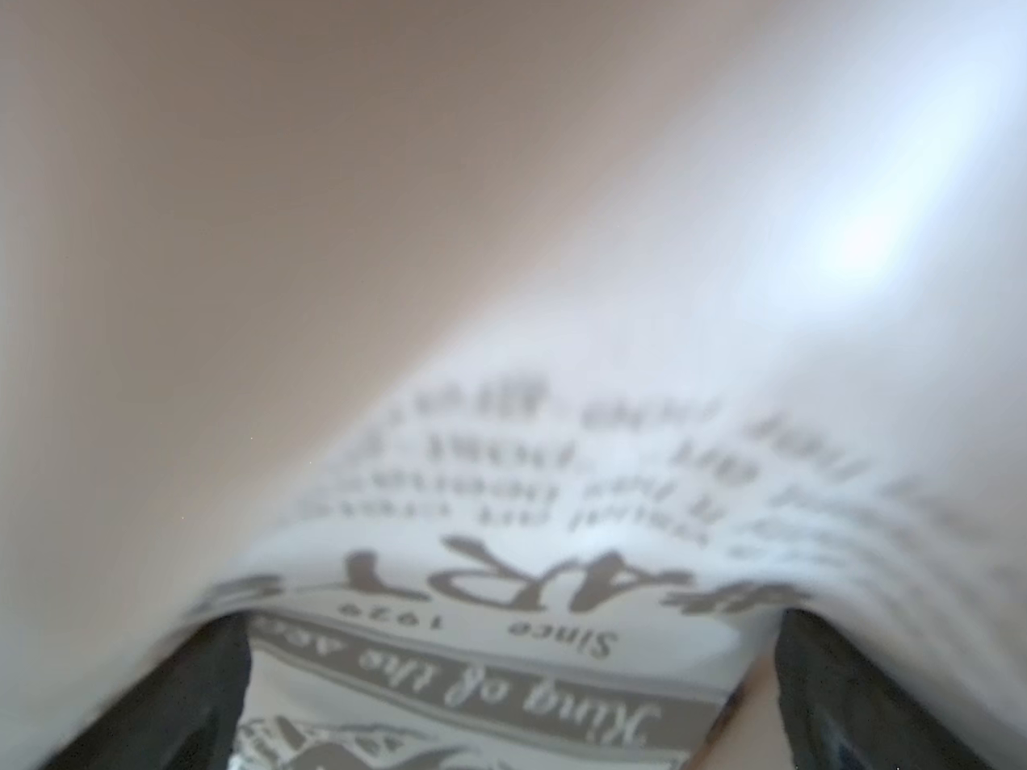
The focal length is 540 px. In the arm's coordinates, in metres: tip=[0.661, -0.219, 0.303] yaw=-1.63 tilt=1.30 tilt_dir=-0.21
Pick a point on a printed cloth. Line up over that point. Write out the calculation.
Printed cloth: at (517, 691)
Spot straight below the gripper: (519, 635)
Gap right in the image: about 0.006 m
Gap up in the image: about -0.005 m
Image right, in the arm's axes = (cos(yaw), sin(yaw)) = (cos(-1.63), sin(-1.63)) = (-0.059, -0.998)
Image up, in the arm's axes = (-sin(yaw), cos(yaw)) = (0.998, -0.059)
Move = gap right * image right + gap up * image up = 0.006 * (-0.059, -0.998) + (-0.005) * (0.998, -0.059) = (-0.005, -0.006) m
Target = tip + move = (0.661, -0.219) + (-0.005, -0.006) = (0.656, -0.225) m
Length of the move = sqrt((-0.005)^2 + (-0.006)^2) = 0.008 m
Lined up before the move (within 0.02 m)? 0.008 < 0.02, so yes
